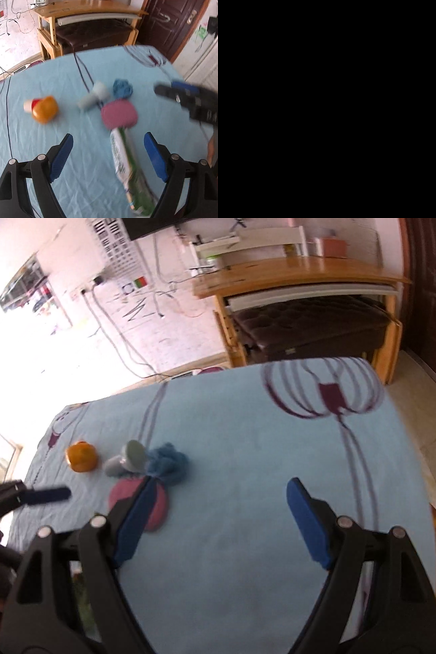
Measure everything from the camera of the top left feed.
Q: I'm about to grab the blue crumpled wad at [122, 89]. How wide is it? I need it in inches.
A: approximately 1.3 in
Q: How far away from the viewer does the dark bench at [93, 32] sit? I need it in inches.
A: approximately 31.9 in
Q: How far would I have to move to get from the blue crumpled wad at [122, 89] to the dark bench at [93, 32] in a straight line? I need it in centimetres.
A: approximately 90.6 cm
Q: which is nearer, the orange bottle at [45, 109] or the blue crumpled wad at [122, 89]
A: the orange bottle
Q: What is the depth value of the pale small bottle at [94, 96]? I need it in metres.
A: approximately 0.158 m
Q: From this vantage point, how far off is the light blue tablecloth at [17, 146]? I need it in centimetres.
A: approximately 11.6 cm
